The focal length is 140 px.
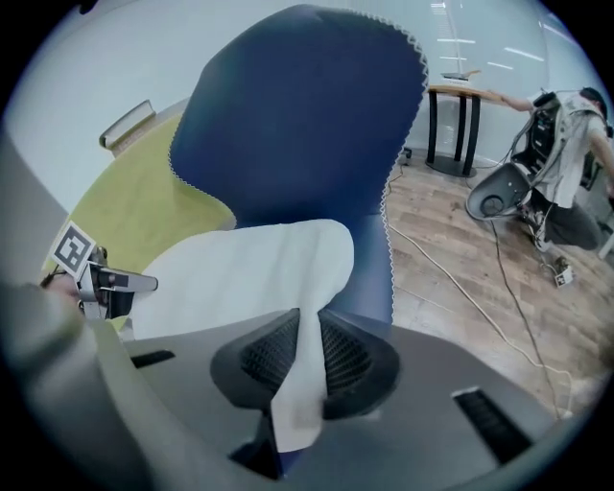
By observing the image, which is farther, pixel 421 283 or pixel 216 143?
pixel 421 283

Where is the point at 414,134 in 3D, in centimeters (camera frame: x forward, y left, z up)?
(152.7, -152.3, 154.9)

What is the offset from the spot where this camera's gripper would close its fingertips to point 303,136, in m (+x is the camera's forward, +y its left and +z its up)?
(0.072, 0.001, 0.202)

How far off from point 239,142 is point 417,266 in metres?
0.810

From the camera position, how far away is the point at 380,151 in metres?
0.164

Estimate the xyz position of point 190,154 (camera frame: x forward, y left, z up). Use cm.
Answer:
(22.6, 25.0, 18.3)

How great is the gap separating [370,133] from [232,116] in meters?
0.205

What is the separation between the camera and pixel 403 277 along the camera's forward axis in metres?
0.592

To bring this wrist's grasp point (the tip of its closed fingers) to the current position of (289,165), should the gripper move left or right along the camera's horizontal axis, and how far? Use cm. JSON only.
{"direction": "left", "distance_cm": 2.6}

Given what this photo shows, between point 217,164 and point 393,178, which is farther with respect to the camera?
point 393,178

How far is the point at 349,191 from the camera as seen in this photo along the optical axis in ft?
0.743

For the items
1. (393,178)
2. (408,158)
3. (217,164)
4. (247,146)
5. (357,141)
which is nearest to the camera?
(357,141)

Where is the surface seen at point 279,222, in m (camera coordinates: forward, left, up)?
(0.323, 0.067, 0.045)

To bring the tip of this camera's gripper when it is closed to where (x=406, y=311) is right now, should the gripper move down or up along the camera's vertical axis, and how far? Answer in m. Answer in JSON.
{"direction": "down", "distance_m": 0.231}

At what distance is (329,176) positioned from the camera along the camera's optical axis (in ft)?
0.712

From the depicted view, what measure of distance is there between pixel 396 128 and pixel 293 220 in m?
0.242

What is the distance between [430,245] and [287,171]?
32.02 inches

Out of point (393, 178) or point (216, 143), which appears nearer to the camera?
point (216, 143)

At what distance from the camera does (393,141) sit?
14.7 centimetres

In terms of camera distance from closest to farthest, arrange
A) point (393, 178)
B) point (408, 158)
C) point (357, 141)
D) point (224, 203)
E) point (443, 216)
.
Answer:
1. point (357, 141)
2. point (224, 203)
3. point (443, 216)
4. point (393, 178)
5. point (408, 158)

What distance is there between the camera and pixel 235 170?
0.804 ft

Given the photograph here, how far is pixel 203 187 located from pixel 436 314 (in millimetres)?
888

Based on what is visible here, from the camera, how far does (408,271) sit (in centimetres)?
60.1

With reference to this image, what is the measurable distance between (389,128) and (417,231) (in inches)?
31.45

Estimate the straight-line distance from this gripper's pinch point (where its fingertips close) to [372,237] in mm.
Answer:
157

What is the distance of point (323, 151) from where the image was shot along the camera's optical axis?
0.622 ft

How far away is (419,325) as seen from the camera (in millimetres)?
439
